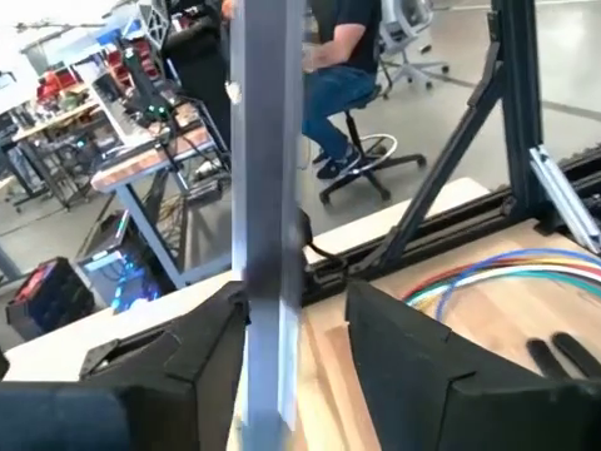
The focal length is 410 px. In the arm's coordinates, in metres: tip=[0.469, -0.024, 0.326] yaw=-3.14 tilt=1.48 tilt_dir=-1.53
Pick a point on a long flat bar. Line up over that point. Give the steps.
Long flat bar: pixel (268, 226)
Going straight down, the gripper lands at: (301, 299)
Offset right in the picture ≈ 0.000 m
Offset up in the picture ≈ 0.005 m
Picture right, in the arm's axes = (cos(yaw), sin(yaw)) = (cos(-3.14), sin(-3.14)) = (-1.000, -0.002)
Picture up, in the arm's axes = (-sin(yaw), cos(yaw)) = (0.002, -1.000)
Move = offset right * picture right + offset up * picture up = 0.000 * (-1.000, -0.002) + 0.005 * (0.002, -1.000) = (0.000, -0.005) m
New position = tip + move = (0.469, -0.024) + (0.000, -0.005) = (0.469, -0.029) m
Distance to move = sqrt(0.000^2 + (-0.005)^2) = 0.005 m
Already lined up (within 0.02 m)? 0.005 < 0.02, so yes
